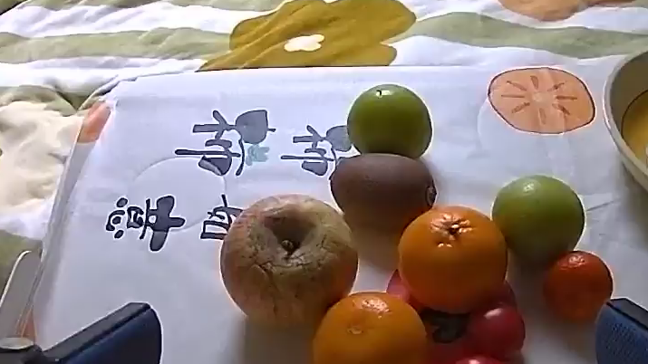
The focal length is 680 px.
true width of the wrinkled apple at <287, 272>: 73 mm
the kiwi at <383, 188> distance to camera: 408 mm
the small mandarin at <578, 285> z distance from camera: 353 mm
